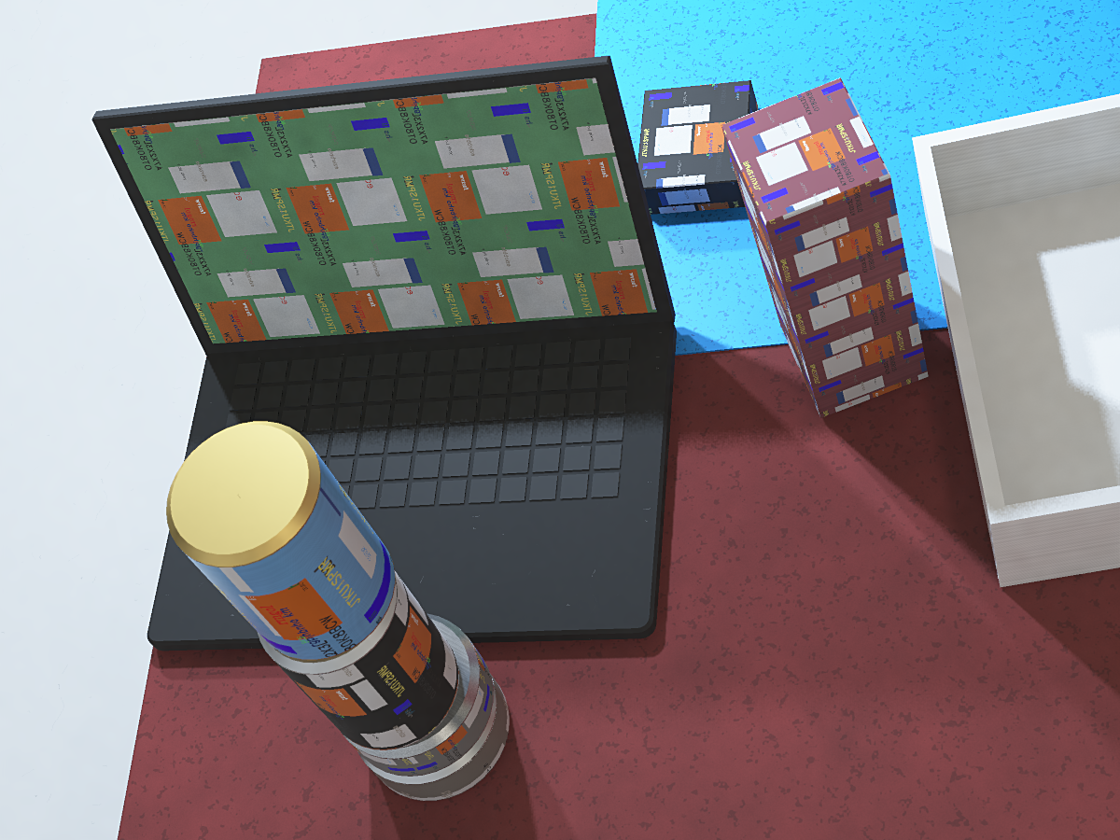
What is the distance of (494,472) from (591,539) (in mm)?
80

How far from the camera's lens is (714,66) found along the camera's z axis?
129.7cm

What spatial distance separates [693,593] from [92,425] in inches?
51.72

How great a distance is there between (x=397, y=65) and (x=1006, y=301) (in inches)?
19.08

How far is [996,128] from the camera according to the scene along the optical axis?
43.99 inches

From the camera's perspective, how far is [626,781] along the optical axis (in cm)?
105.3

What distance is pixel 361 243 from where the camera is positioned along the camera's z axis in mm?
1176

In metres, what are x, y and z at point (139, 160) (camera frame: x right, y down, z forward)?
(-0.252, -0.156, 1.155)

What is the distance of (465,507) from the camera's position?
1.15 metres

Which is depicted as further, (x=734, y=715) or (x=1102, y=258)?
(x=1102, y=258)

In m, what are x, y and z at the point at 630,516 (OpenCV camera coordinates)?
(0.041, 0.056, 1.121)

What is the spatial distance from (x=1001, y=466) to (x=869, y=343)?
0.10m

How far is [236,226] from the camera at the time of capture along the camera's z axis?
1182 millimetres

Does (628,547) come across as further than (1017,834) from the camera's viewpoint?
Yes

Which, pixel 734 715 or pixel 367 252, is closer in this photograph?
pixel 734 715

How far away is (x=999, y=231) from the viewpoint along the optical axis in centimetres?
116.7

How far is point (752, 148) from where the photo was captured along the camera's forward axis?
1.00 m
